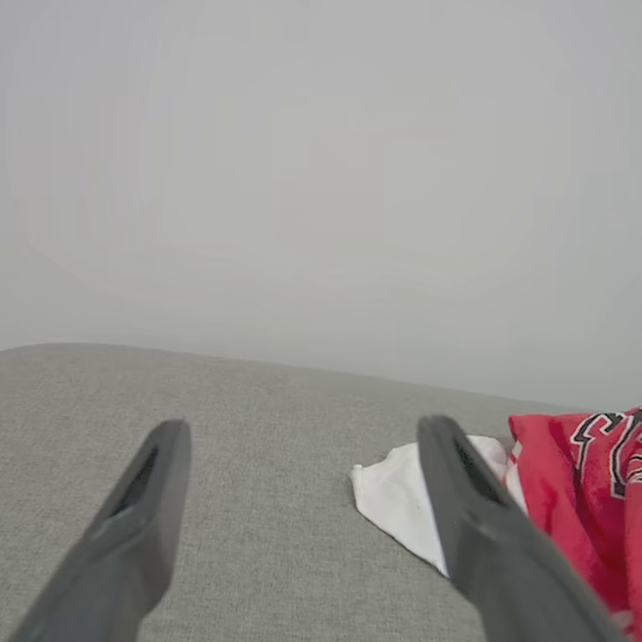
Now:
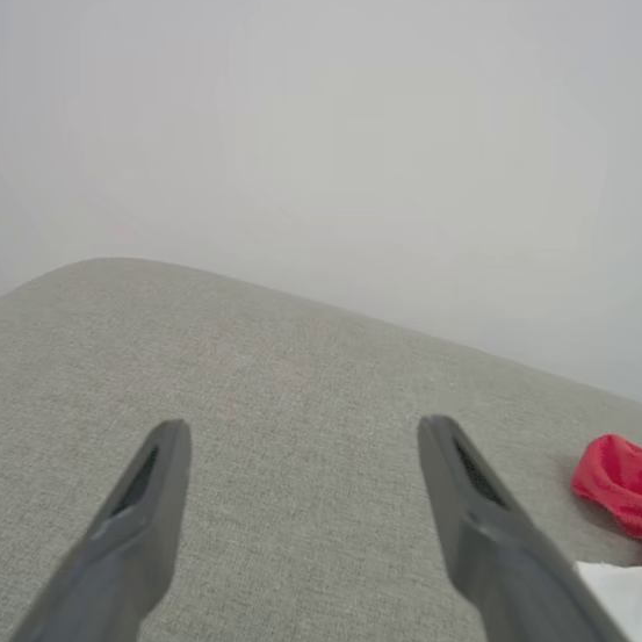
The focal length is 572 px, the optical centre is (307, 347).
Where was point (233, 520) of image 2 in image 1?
[177, 624]
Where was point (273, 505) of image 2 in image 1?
[214, 598]
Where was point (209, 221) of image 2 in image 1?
[114, 291]
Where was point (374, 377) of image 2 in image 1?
[297, 437]
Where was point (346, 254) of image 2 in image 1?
[256, 304]
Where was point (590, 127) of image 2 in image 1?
[462, 156]
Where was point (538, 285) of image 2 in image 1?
[441, 306]
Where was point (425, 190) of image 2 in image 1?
[321, 234]
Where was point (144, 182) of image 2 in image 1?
[41, 263]
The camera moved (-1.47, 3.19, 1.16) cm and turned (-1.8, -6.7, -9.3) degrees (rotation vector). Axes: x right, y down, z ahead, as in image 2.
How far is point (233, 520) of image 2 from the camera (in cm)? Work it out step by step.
Same point in image 1: (177, 624)
Lens distortion: small
Without the rotation = (177, 624) rotated by (1.8, 6.7, 9.3) degrees = (207, 578)
Parallax in y = 578 - 520 = 58 px
Pixels from centre = 578 - 347 = 231 px
Depth = (focal length · move down - pixels from centre · move ahead) / parallax = (572 · 3.19 - 231 · 1.16) / 58 = (1824.68 - 267.96) / 58 = 1556.72 / 58 = 26.8 cm
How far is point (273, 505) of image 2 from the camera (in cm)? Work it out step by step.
Same point in image 1: (214, 598)
Lens distortion: small
Without the rotation = (214, 598) rotated by (1.8, 6.7, 9.3) degrees = (246, 561)
Parallax in y = 561 - 505 = 56 px
Pixels from centre = 561 - 347 = 214 px
Depth = (focal length · move down - pixels from centre · move ahead) / parallax = (572 · 3.19 - 214 · 1.16) / 56 = (1824.68 - 248.24) / 56 = 1576.44 / 56 = 28.2 cm
